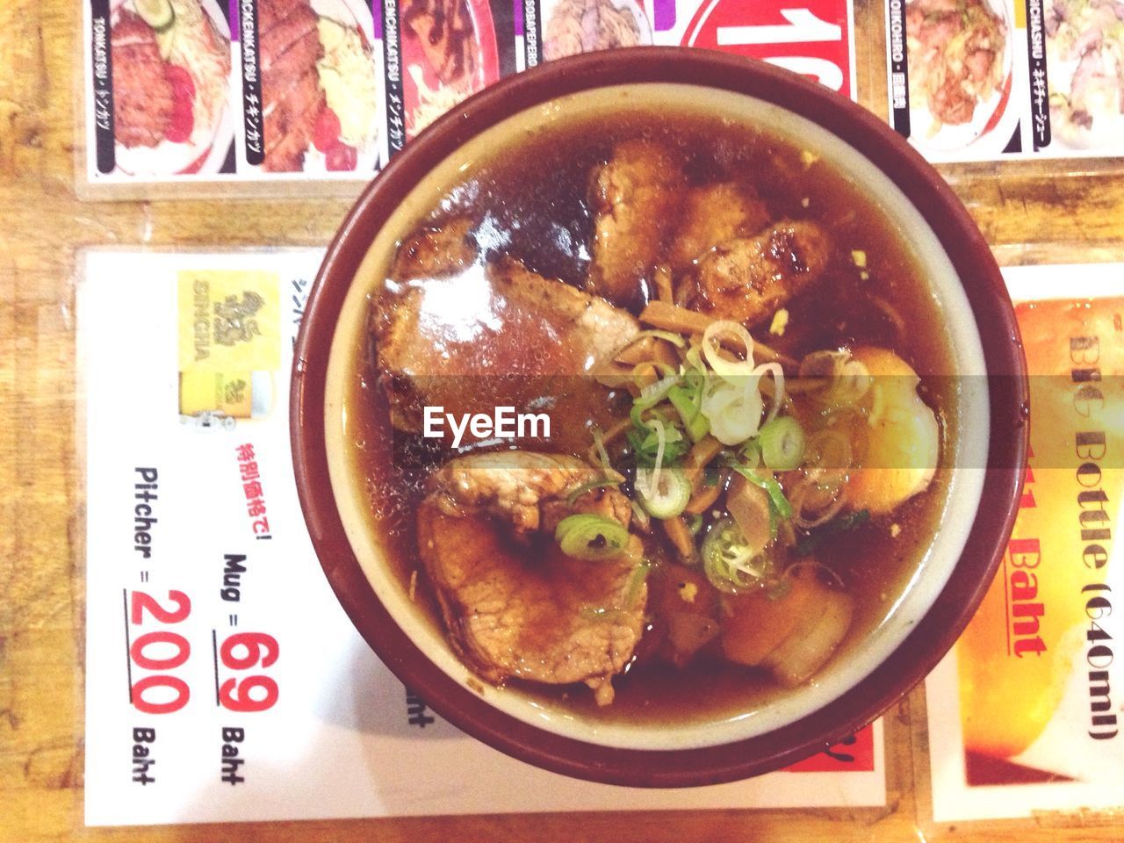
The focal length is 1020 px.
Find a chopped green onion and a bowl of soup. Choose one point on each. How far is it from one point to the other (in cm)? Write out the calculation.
Chopped green onion: at (590, 536), depth ~ 28.7 cm
Bowl of soup: at (658, 420), depth ~ 28.5 cm
Difference in the image plane ~ 3.8 cm
Depth difference = 28.7 - 28.5 = 0.2 cm
Total distance = sqrt(difference in the image plane**2 + depth difference**2) = sqrt(3.8**2 + 0.2**2) = 3.8 cm
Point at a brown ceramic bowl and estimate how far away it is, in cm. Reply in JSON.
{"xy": [960, 515], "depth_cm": 29.0}
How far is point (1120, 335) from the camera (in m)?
0.353
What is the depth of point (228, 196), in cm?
34.8
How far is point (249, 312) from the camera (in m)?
0.347
